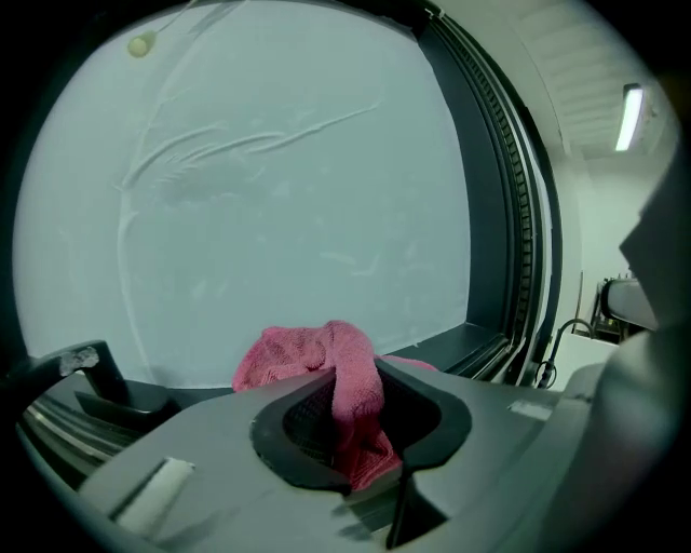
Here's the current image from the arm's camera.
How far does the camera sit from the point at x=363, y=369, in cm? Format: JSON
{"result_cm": 8.7}
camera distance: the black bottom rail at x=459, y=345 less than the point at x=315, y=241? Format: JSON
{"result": false}
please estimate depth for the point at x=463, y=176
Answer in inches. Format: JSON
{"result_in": 7.4}
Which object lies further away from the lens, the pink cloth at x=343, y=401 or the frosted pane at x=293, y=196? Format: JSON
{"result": "frosted pane"}
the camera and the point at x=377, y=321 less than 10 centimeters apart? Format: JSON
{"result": false}
